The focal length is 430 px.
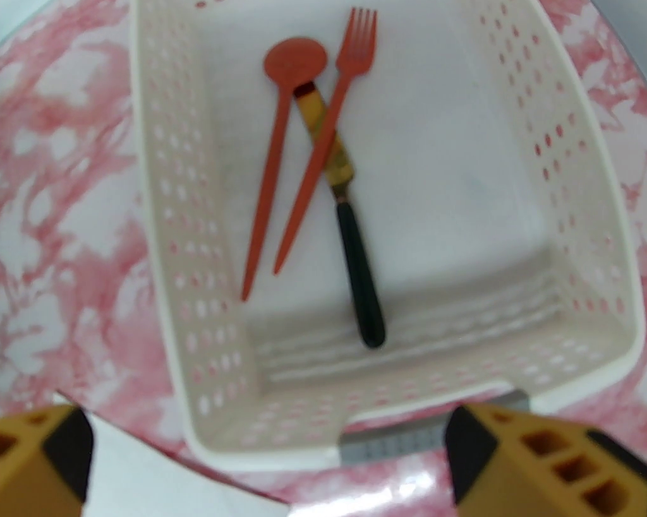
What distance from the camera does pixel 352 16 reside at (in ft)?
0.80

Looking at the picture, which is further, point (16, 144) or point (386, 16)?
point (16, 144)

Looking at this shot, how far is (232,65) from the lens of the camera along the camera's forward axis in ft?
0.86

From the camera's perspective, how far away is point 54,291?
273 millimetres

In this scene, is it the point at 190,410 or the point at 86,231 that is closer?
the point at 190,410

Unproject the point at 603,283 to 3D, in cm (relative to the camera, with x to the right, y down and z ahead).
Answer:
(13.5, 1.4, 16.5)

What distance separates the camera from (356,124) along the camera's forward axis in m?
0.25

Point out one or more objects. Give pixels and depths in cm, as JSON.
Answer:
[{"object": "desk", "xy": [48, 179], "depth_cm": 28.2}]

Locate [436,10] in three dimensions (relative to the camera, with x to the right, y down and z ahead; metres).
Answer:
(0.084, -0.166, 0.243)

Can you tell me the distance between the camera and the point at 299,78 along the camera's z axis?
0.811ft

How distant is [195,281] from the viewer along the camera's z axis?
0.20 m

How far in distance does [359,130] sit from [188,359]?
16.2cm

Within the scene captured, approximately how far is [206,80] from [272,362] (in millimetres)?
190

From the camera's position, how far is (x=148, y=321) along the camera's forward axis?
25.9 cm

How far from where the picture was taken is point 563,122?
0.17m

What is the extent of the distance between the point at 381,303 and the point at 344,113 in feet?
0.38

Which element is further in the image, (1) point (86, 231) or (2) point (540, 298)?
(1) point (86, 231)
